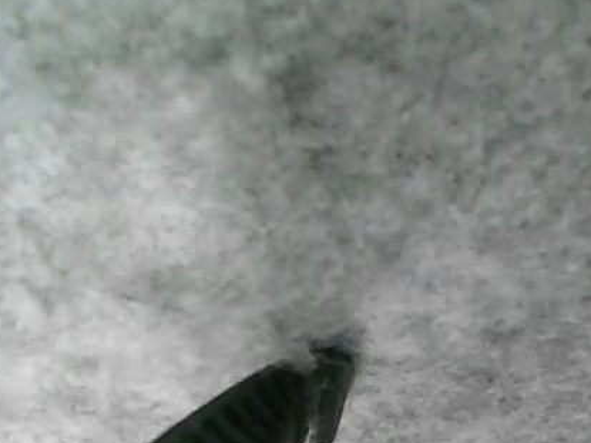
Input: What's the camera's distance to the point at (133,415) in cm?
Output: 14.8 centimeters
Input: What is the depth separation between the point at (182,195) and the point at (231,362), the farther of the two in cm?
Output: 2.4 centimeters
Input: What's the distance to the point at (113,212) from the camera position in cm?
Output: 11.5 centimeters
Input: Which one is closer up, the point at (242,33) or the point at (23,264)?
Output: The point at (242,33)
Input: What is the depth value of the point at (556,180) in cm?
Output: 10.0 centimeters
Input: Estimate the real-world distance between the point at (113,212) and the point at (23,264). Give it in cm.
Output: 2.3 centimeters
